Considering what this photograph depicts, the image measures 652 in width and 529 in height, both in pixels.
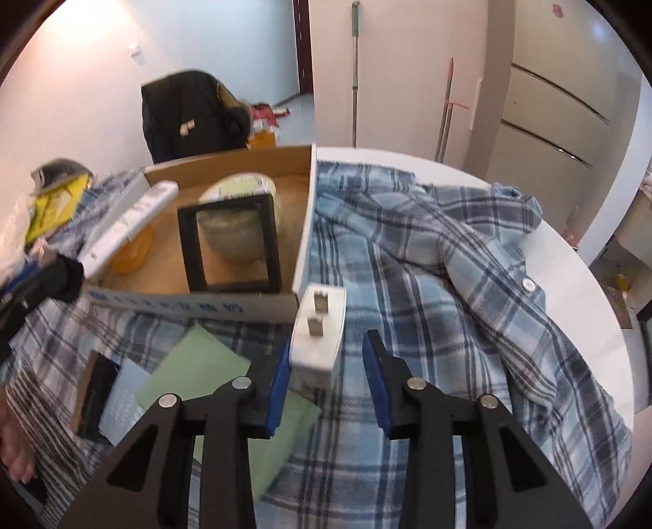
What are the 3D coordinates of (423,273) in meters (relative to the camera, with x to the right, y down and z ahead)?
(0.072, 0.001, 0.173)

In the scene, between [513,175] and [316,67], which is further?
[316,67]

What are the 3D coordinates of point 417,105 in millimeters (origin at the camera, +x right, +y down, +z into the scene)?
(504, -903, 1068)

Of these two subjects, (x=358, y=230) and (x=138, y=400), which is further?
(x=358, y=230)

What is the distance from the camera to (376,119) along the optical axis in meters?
1.213

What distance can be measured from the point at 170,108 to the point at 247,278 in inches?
54.65

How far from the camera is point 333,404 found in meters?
0.132

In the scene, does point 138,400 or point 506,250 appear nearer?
point 138,400

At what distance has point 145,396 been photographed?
4.38 inches

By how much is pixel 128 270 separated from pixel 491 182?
117.2 cm

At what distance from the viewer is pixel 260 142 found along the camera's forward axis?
6.213 ft

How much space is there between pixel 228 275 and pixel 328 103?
1.432 m

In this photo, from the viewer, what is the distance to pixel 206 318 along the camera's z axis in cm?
16.4

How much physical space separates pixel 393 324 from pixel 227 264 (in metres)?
0.139

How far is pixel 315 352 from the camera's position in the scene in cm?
10.1

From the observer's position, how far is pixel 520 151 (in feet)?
2.209

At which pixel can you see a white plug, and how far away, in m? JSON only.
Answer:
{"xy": [320, 334], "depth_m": 0.105}

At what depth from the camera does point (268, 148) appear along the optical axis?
243 millimetres
